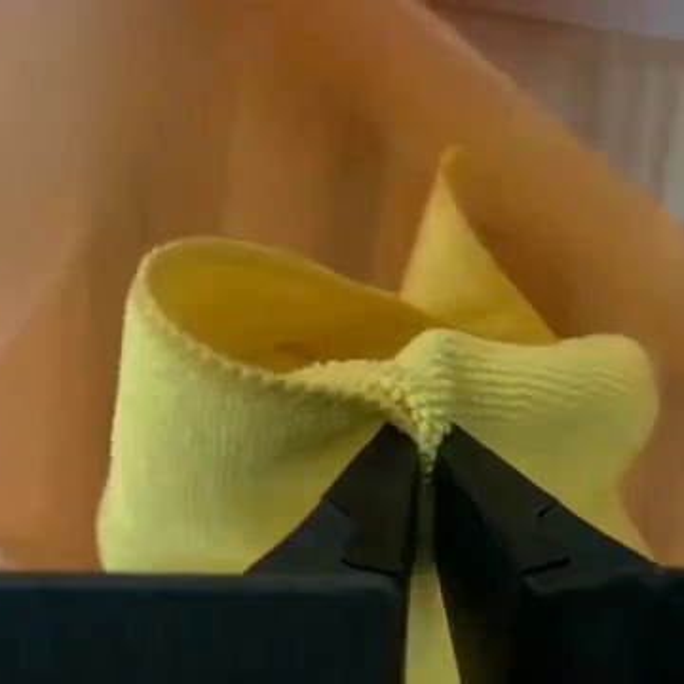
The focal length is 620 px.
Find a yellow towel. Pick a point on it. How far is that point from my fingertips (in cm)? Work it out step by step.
Where the fingertips would meet: pixel (426, 455), depth ≈ 11.0 cm
Yellow towel: pixel (270, 333), depth ≈ 13.2 cm
Forward = object depth − fingertip depth = 13.2 − 11.0 = 2.2 cm
Right of the fingertips ≈ -3.1 cm
Down from the fingertips ≈ -2.2 cm
Total distance = √(forward² + right² + down²) = √(2.2² + (-3.1)² + (-2.2)²) = 4.4 cm
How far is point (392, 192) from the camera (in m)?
0.179
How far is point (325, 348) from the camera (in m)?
0.137
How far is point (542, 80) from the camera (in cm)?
17.6
